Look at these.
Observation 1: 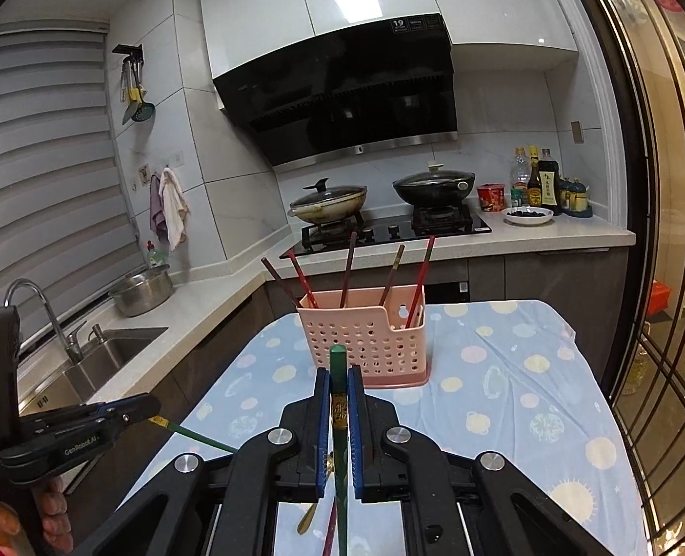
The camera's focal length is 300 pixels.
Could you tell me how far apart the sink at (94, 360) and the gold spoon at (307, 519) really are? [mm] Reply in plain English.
Measured point to point, the sink at (94, 360) and the gold spoon at (307, 519) are 909mm apart.
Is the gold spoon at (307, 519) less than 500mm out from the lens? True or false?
True
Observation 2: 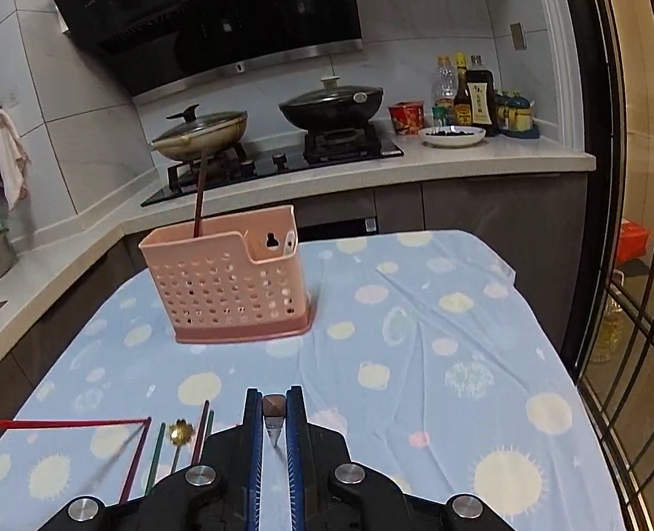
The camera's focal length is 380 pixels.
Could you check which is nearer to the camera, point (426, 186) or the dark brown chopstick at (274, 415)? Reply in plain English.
Point (426, 186) and the dark brown chopstick at (274, 415) differ in depth, and the closer of them is the dark brown chopstick at (274, 415).
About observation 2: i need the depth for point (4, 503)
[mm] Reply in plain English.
Along the camera's viewing axis, point (4, 503) is 236mm out.
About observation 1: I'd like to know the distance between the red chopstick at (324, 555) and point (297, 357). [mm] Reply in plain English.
As the crow flies, the red chopstick at (324, 555) to point (297, 357) is 397mm.
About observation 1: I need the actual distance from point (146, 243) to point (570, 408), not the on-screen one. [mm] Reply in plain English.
As the crow flies, point (146, 243) to point (570, 408) is 1466mm.
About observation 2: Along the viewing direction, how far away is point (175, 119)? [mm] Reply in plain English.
From the lens, point (175, 119) is about 1368mm away.
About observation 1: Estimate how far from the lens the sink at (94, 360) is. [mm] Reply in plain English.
From the look of it, the sink at (94, 360) is 722mm from the camera.
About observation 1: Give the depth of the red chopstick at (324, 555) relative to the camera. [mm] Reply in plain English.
Relative to the camera, the red chopstick at (324, 555) sits at a depth of 209mm.
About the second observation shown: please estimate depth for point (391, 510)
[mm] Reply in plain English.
The distance from the camera to point (391, 510) is 59mm.
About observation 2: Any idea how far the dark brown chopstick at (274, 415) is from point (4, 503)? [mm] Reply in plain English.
Measured point to point, the dark brown chopstick at (274, 415) and point (4, 503) are 405mm apart.
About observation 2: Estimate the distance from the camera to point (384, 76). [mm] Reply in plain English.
The z-distance from the camera to point (384, 76) is 1302mm.
